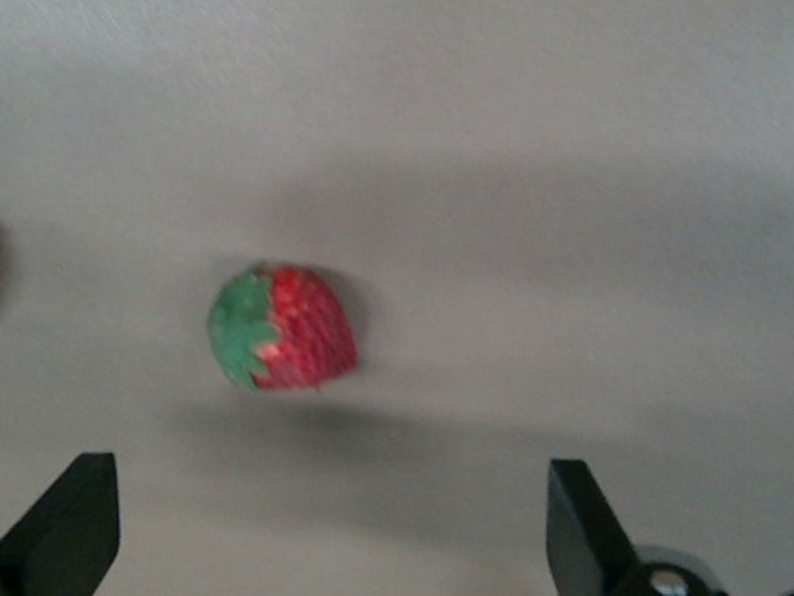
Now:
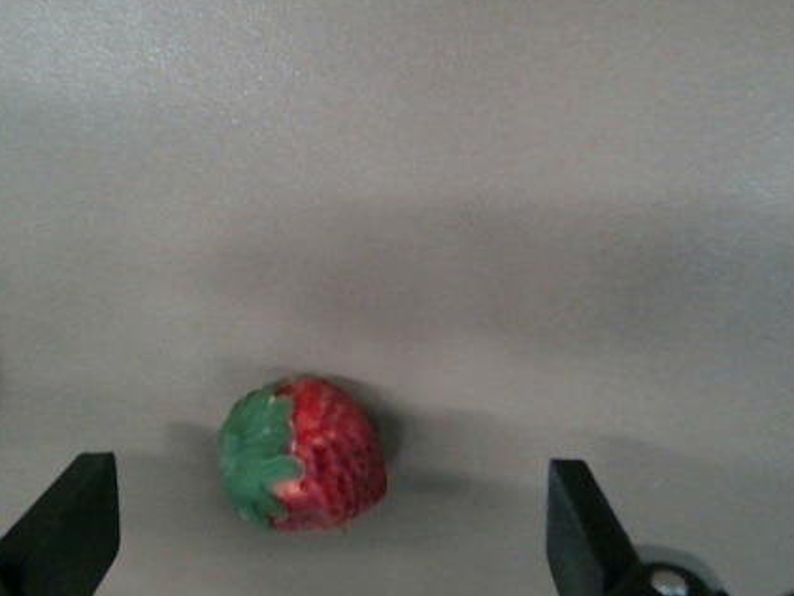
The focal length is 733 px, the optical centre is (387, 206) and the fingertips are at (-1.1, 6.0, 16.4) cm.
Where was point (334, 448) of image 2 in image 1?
[306, 318]
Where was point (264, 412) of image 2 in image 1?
[247, 288]
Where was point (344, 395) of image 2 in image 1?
[317, 279]
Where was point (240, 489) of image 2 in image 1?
[227, 351]
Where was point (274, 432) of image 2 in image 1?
[255, 305]
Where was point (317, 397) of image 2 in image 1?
[293, 276]
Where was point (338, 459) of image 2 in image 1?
[310, 327]
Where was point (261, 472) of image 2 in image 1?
[244, 336]
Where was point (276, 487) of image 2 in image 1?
[257, 349]
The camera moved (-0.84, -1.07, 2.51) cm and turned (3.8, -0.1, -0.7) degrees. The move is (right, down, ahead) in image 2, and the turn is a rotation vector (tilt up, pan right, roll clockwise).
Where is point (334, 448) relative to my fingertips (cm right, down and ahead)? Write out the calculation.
Match in image 1: (306, 318)
Lens distortion: small
Without the rotation = (306, 318) rotated by (-3.8, 0.1, 0.7) degrees = (305, 367)
Disparity in y = 367 - 448 = -81 px
Pixels from centre = 367 - 206 = 161 px
Depth = (focal length × move down - pixels from centre × move ahead) / disparity = (733 × (-1.07) - 161 × 2.51) / (-81) = (-784.31 - 404.11) / (-81) = -1188.42 / (-81) = 14.7 cm
Right of the camera = (x - centre x) × depth / focal length = (334 - 387) × 14.7 / 733 = -1.1 cm
Down from the camera = (y - centre y) × depth / focal length = (448 - 206) × 14.7 / 733 = 4.9 cm
From the fingertips = (right, down, depth) - fingertips = (-1.1, 4.9, 14.7) - (-1.1, 6.0, 16.4) = (0.0, -1.1, -1.7) cm
Would closing now pinch that exact spot? maybe
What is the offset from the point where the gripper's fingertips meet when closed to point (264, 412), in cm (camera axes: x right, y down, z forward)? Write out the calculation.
Match in image 1: (247, 288)
Lens distortion: small
Without the rotation = (247, 288) rotated by (-3.8, 0.1, 0.7) degrees = (246, 336)
Disparity in y = 336 - 412 = -76 px
Pixels from centre = 336 - 206 = 130 px
Depth = (focal length × move down - pixels from centre × move ahead) / disparity = (733 × (-1.07) - 130 × 2.51) / (-76) = (-784.31 - 326.3) / (-76) = -1110.61 / (-76) = 14.6 cm
Right of the camera = (x - centre x) × depth / focal length = (264 - 387) × 14.6 / 733 = -2.4 cm
Down from the camera = (y - centre y) × depth / focal length = (412 - 206) × 14.6 / 733 = 4.1 cm
From the fingertips = (right, down, depth) - fingertips = (-2.4, 4.1, 14.6) - (-1.1, 6.0, 16.4) = (-1.3, -1.9, -1.8) cm
Would closing now pinch that exact spot? no
